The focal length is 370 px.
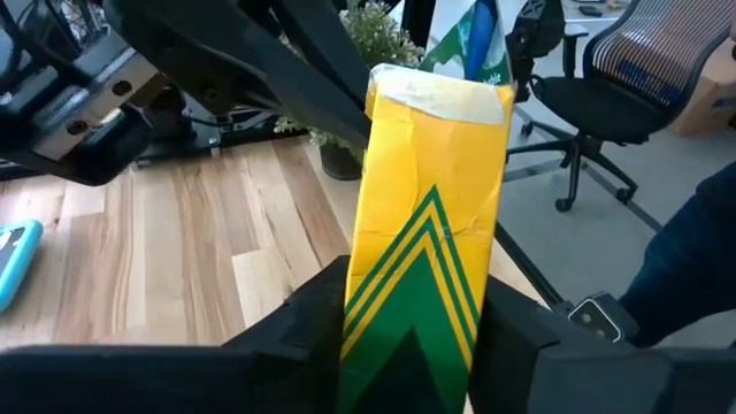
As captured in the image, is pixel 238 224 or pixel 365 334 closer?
pixel 365 334

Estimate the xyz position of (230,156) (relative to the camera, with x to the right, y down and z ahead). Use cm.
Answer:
(-20.2, -7.7, 53.8)

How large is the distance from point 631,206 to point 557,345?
2.28 m

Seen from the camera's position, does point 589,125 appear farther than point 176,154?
Yes

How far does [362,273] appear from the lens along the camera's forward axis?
7.3 cm

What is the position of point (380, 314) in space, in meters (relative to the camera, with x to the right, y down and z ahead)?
(0.002, 0.021, 0.073)

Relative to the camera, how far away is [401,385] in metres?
0.07

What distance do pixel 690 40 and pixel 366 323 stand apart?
2123mm

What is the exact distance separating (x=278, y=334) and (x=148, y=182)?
0.51 meters

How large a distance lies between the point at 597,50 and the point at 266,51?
2241 millimetres

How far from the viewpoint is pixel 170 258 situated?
0.41 m

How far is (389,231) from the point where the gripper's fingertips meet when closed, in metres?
0.04

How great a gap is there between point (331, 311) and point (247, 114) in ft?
1.81

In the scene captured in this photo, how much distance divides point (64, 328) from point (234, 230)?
181mm

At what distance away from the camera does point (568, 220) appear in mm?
1809

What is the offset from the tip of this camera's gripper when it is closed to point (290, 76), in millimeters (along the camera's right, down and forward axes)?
(-37, -64, 16)

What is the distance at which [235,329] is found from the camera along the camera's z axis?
0.36 metres

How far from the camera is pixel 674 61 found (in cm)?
159.7

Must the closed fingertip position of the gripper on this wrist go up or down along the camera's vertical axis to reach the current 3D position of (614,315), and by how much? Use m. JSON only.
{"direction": "down", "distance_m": 0.081}

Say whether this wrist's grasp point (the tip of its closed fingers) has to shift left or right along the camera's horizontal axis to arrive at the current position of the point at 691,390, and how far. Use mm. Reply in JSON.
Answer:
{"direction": "right", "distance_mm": 22}

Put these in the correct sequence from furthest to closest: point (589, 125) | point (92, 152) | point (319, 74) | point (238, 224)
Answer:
point (589, 125)
point (238, 224)
point (92, 152)
point (319, 74)

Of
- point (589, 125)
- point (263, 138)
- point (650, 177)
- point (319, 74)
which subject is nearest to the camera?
point (319, 74)

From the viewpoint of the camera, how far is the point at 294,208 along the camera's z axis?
481mm

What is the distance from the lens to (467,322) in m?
0.07

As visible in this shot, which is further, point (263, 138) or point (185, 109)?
point (263, 138)

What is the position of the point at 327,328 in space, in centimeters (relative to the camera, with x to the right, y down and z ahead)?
(-0.8, 2.1, 6.6)

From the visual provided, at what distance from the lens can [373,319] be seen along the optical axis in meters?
0.07
